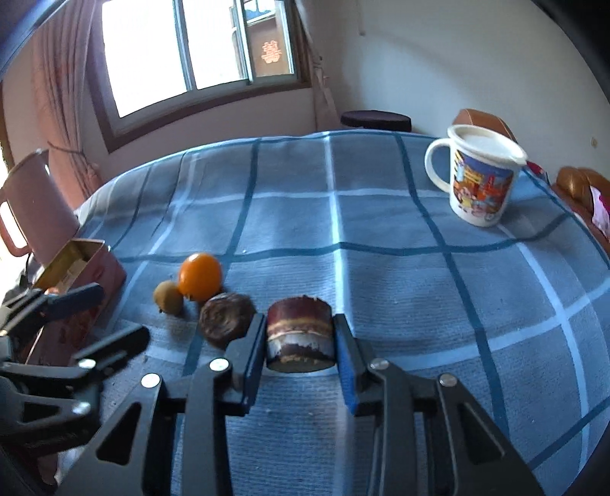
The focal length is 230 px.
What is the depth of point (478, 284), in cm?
15.5
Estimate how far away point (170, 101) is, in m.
0.97
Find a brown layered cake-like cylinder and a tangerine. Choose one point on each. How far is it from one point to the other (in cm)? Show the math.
Brown layered cake-like cylinder: at (299, 324), depth ≈ 10.0 cm
Tangerine: at (200, 276), depth ≈ 16.5 cm
Difference in the image plane ≈ 7.6 cm
Depth difference = 16.5 - 10.0 = 6.5 cm
Total distance = sqrt(difference in the image plane^2 + depth difference^2) = sqrt(7.6^2 + 6.5^2) = 10.0 cm
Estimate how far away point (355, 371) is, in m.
0.07
